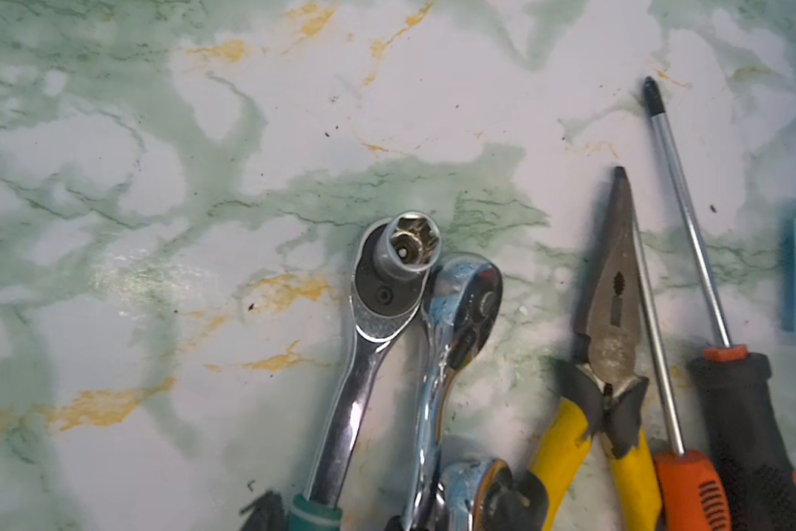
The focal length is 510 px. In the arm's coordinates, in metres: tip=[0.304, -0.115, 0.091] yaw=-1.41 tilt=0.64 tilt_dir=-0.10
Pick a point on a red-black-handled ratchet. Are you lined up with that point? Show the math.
Red-black-handled ratchet: pixel (455, 341)
Going straight down, the gripper lands at: (340, 431)
Gap right in the image ≈ 0.035 m
Gap up in the image ≈ 0.028 m
Image right, in the arm's axes = (cos(yaw), sin(yaw)) = (cos(-1.41), sin(-1.41)) = (0.160, -0.987)
Image up, in the arm's axes = (-sin(yaw), cos(yaw)) = (0.987, 0.160)
Move = gap right × image right + gap up × image up = 0.035 × (0.160, -0.987) + 0.028 × (0.987, 0.160) = (0.033, -0.030) m
Target = tip + move = (0.304, -0.115) + (0.033, -0.030) = (0.337, -0.145) m
Distance to move = √(0.033² + (-0.030)²) = 0.045 m
Lined up (within 0.02 m)? 0.045 ≥ 0.02, so no
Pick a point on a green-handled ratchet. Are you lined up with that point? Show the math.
Green-handled ratchet: pixel (360, 372)
Going straight down, the gripper lands at: (340, 431)
Gap right in the image ≈ 0.006 m
Gap up in the image ≈ 0.018 m
Image right, in the arm's axes = (cos(yaw), sin(yaw)) = (cos(-1.41), sin(-1.41)) = (0.160, -0.987)
Image up, in the arm's axes = (-sin(yaw), cos(yaw)) = (0.987, 0.160)
Move = gap right × image right + gap up × image up = 0.006 × (0.160, -0.987) + 0.018 × (0.987, 0.160) = (0.019, -0.003) m
Target = tip + move = (0.304, -0.115) + (0.019, -0.003) = (0.323, -0.118) m
Distance to move = √(0.019² + (-0.003)²) = 0.019 m
Lined up (within 0.02 m)? 0.019 < 0.02, so yes
